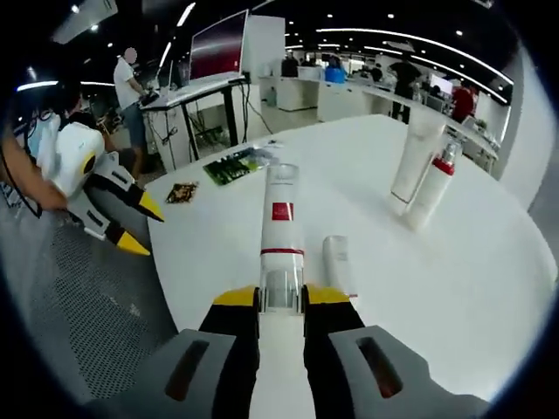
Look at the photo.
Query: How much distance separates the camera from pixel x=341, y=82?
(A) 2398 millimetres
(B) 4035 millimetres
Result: (A) 2398 millimetres
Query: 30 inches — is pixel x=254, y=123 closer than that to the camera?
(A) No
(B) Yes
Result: (A) No
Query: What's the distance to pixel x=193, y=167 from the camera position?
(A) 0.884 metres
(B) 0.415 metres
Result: (B) 0.415 metres
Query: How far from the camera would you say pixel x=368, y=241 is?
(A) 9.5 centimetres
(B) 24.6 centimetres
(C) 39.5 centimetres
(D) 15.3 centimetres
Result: (B) 24.6 centimetres
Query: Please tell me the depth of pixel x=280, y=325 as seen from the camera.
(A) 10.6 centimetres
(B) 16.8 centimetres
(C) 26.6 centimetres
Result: (B) 16.8 centimetres
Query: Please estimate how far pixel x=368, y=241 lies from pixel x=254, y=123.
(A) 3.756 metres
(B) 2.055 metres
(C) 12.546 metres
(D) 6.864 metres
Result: (B) 2.055 metres
